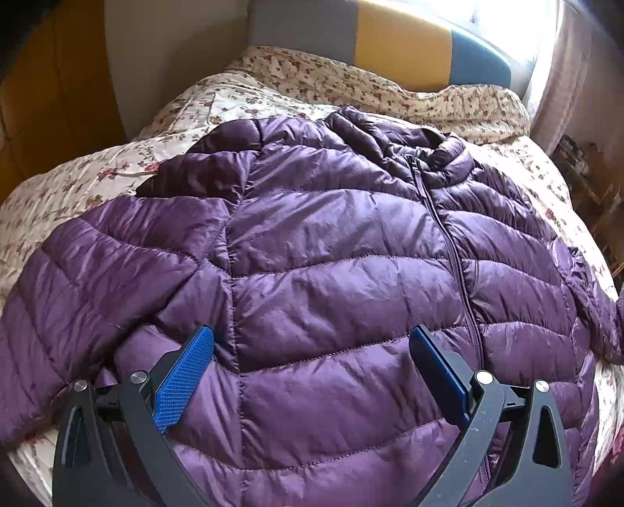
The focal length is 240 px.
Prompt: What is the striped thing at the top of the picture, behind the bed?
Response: It looks like a padded headboard with grey, yellow and blue sections.

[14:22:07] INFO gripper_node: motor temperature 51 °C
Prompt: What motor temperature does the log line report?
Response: The log line reports a motor temperature of 51 °C.

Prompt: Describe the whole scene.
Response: A quilted purple jacket lies spread out on a bed with cream floral bedding, in front of a headboard in grey, yellow and blue. Bright light comes from a window with a curtain at the upper right. Two dark gripper fingers with blue pads reach in from the bottom of the view.

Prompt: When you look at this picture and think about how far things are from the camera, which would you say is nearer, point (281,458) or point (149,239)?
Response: point (281,458)

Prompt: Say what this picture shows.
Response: A purple puffer jacket is spread out on a bed, with two gripper fingers reaching in from the bottom edge.

